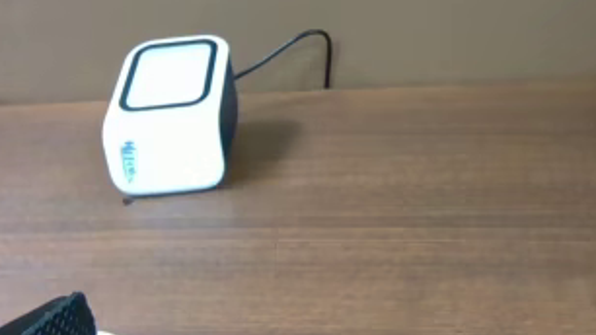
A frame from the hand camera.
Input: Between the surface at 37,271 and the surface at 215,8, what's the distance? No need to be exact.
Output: 29 cm
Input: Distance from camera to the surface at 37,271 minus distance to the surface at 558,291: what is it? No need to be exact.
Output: 11 cm
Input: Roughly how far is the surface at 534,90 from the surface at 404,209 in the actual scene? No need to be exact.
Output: 21 cm
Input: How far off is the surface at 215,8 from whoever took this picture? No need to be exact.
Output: 63 cm
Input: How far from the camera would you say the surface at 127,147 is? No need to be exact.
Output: 50 cm
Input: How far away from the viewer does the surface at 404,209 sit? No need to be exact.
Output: 44 cm
